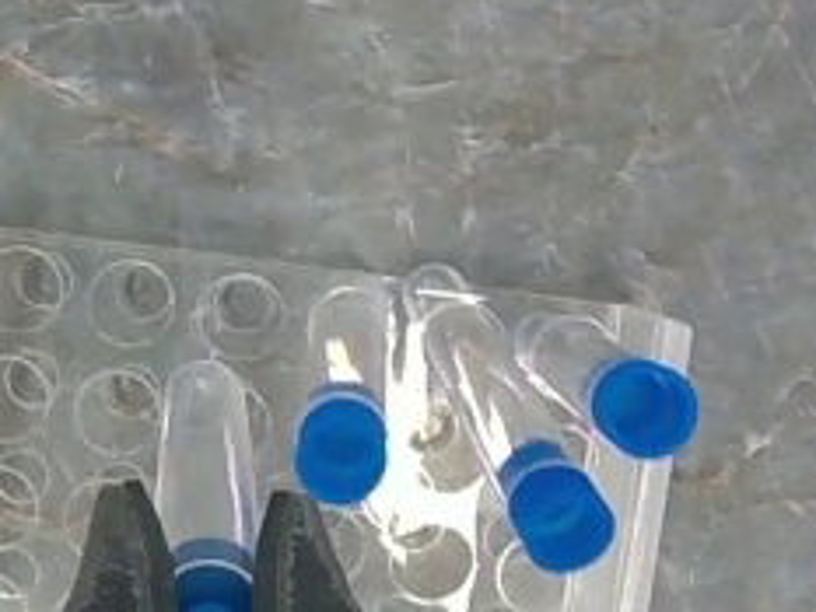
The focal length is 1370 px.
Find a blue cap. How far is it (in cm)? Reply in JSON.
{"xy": [646, 403], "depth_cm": 18.4}
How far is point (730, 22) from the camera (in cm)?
25.9
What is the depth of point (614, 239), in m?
0.263
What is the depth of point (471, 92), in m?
0.260
